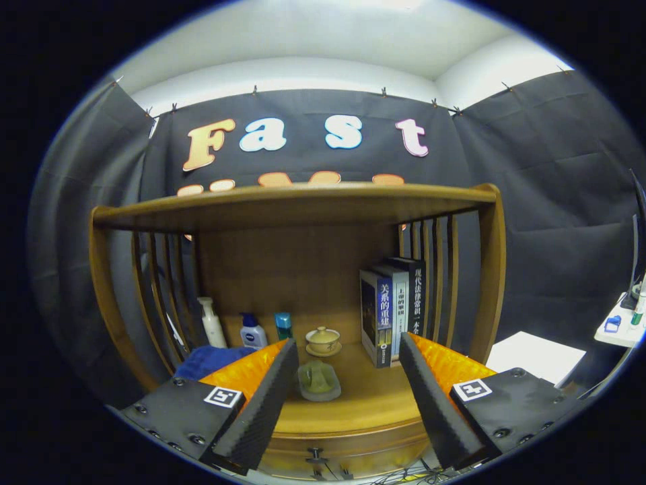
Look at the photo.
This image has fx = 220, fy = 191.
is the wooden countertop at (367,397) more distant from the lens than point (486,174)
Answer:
no
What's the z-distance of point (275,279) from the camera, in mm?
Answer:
Estimated at 571 mm.
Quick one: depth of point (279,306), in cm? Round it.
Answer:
57 cm, roughly.
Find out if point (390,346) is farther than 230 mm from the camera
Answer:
yes
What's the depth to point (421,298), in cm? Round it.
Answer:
The depth is 40 cm.
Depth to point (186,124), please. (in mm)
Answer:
About 841 mm.
